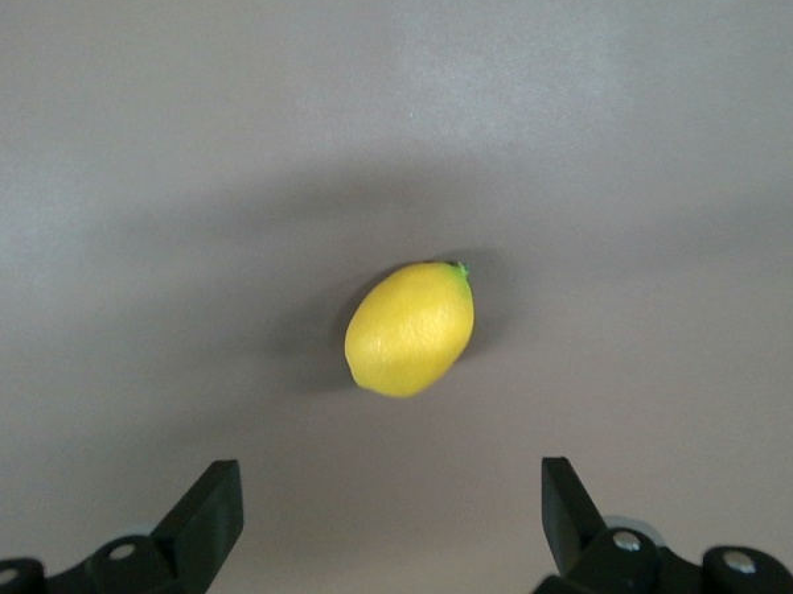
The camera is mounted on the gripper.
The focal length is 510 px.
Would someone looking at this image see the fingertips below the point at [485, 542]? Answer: no
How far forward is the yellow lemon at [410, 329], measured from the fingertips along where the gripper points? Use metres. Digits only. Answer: 0.12
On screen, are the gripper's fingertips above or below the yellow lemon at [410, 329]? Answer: below
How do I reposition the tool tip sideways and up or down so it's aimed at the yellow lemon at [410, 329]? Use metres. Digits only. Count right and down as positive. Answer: (+0.00, -0.02)
